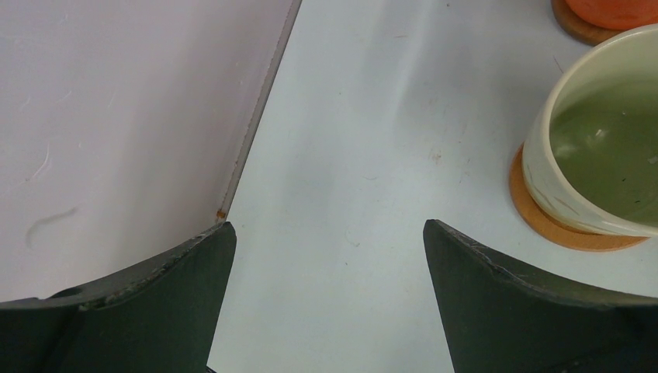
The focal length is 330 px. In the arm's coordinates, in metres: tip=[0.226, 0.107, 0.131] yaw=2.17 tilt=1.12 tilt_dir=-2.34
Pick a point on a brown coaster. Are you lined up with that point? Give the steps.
Brown coaster: at (583, 241)
Where the gripper would land if it went straight down: (389, 241)
Offset right in the image ≈ 0.124 m
Offset up in the image ≈ -0.003 m
Image right, in the arm's axes = (cos(yaw), sin(yaw)) = (cos(2.17), sin(2.17)) = (-0.564, 0.826)
Image up, in the arm's axes = (-sin(yaw), cos(yaw)) = (-0.826, -0.564)
Move = offset right · image right + offset up · image up = 0.124 · (-0.564, 0.826) + (-0.003) · (-0.826, -0.564) = (-0.067, 0.104) m
Goal = tip + move = (0.226, 0.107) + (-0.067, 0.104) = (0.159, 0.211) m
Length of the move = √((-0.067)² + 0.104²) = 0.124 m
Lined up (within 0.02 m)? 0.124 ≥ 0.02, so no
